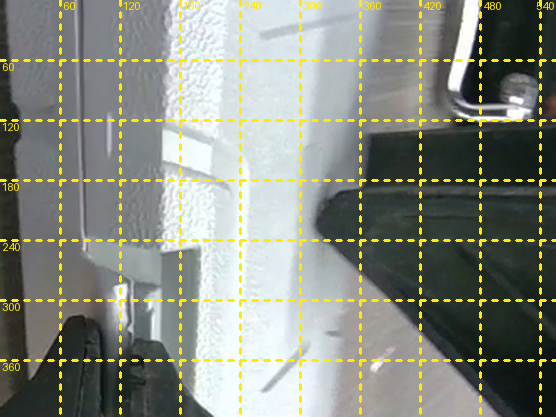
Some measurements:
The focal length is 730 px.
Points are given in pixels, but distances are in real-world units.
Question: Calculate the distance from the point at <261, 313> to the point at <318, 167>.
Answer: 40 mm

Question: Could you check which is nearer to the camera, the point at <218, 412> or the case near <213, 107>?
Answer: The case near <213, 107>

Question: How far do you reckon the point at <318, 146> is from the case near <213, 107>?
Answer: 51 mm

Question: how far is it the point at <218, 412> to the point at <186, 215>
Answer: 51 mm

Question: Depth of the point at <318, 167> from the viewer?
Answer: 188 mm

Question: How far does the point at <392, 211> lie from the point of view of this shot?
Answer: 198 mm

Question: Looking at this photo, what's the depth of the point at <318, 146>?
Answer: 184 mm

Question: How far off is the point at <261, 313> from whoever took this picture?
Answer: 173 mm

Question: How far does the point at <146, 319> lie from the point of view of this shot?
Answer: 134 mm

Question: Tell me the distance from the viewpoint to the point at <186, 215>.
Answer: 137 mm

